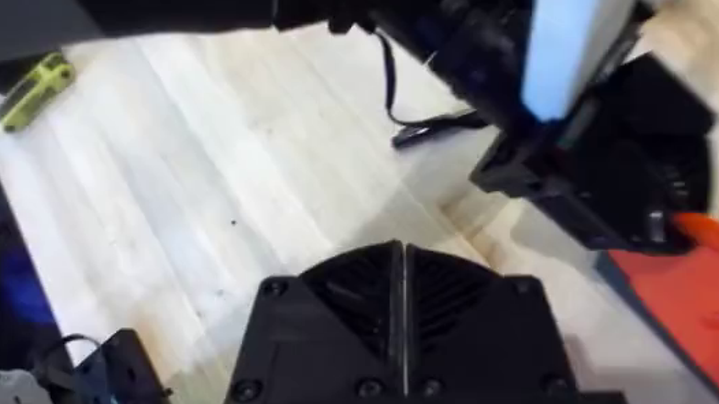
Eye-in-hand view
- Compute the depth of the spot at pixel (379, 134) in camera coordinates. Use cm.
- 45.8 centimetres, roughly.
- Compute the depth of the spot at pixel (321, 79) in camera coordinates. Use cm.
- 49.9 centimetres, roughly.
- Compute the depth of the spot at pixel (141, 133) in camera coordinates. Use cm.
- 56.2 centimetres, roughly.
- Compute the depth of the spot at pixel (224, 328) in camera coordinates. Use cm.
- 45.4 centimetres, roughly.
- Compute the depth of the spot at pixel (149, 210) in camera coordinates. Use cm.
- 52.5 centimetres, roughly.
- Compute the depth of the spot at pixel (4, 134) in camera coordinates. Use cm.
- 64.0 centimetres, roughly.
